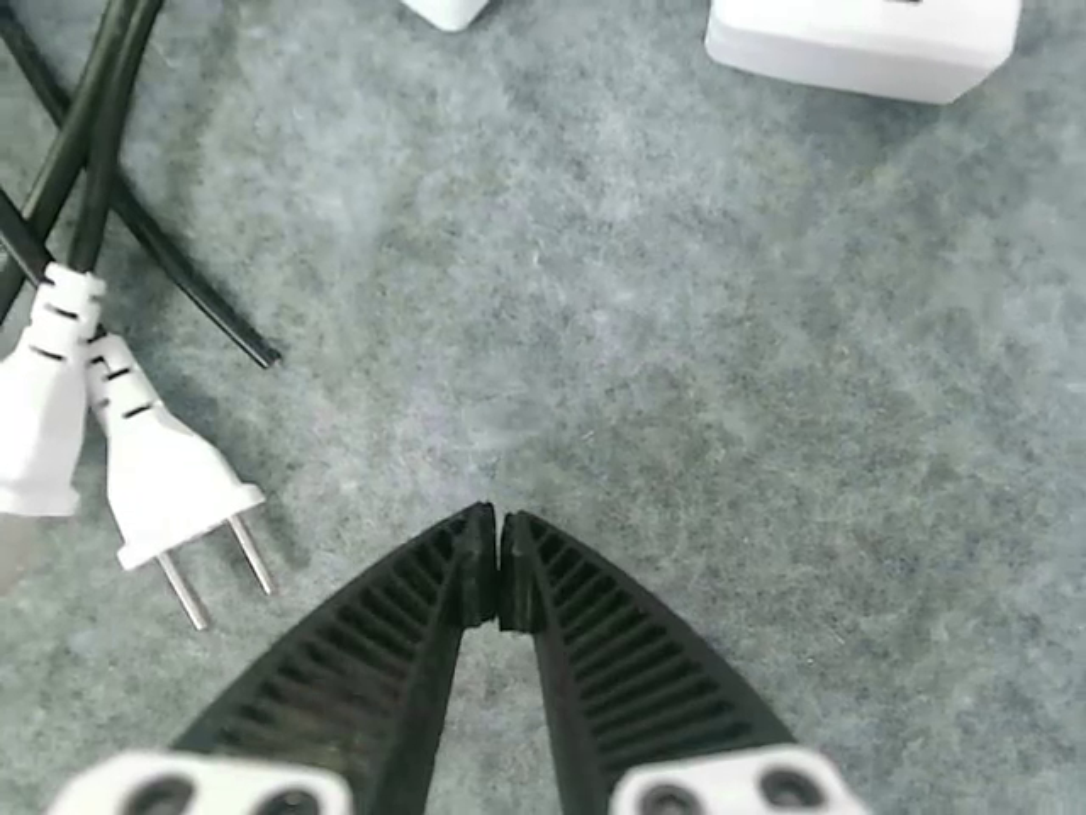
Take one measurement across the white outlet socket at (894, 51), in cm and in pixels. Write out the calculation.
True size: about 5.1 cm
Edges: (706, 51), (1012, 51)
Size in pixels = 1012 - 706 = 306 px
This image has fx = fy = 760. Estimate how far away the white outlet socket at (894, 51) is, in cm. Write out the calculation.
Depth = focal length * true size / size in pixels = 760 * 5.1 / 306 = 12.7 cm
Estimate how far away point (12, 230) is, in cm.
12.7
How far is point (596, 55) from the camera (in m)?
0.144
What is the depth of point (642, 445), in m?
0.149
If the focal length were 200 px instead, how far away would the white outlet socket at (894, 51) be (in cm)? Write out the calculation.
Depth = focal length * true size / size in pixels = 200 * 5.1 / 306 = 3.3 cm
